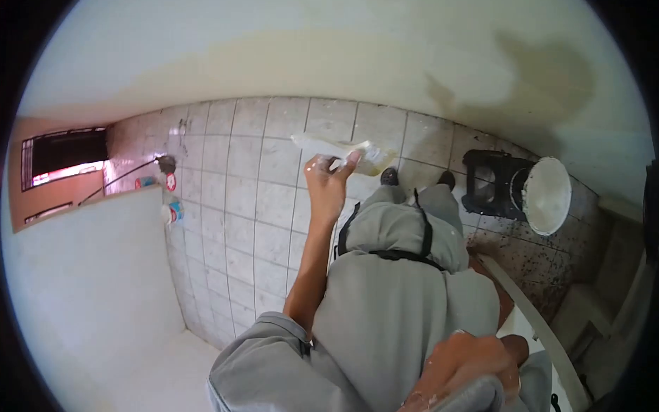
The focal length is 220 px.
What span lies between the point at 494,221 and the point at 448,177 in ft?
1.51

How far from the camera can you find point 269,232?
5.063 ft

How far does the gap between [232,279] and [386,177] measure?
1.59 meters

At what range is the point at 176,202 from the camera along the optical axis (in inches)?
67.74

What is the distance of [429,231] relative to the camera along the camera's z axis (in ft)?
1.31

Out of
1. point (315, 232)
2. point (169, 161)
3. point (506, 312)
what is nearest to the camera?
point (315, 232)

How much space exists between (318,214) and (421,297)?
17.9cm

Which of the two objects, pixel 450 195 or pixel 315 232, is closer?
pixel 315 232

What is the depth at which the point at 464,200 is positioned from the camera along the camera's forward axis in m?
1.12

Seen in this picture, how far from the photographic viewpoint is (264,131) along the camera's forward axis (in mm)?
1376

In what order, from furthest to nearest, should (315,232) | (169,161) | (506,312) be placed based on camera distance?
(169,161) → (506,312) → (315,232)

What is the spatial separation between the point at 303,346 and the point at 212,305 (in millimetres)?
2335

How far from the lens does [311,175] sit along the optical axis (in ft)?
0.96

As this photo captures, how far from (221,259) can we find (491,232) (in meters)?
2.16

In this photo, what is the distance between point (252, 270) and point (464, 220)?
5.390 feet

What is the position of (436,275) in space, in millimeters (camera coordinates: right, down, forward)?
(169, 109, 298)

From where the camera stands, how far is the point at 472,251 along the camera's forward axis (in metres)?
1.16

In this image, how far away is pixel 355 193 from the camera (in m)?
1.29

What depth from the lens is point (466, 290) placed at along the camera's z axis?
25.6 cm

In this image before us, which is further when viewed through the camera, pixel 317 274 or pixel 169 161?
pixel 169 161

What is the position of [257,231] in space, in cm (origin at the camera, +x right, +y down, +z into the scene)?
(-54.8, 19.0, 156.1)

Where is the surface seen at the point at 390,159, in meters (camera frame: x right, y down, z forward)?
(0.101, -0.079, 0.343)
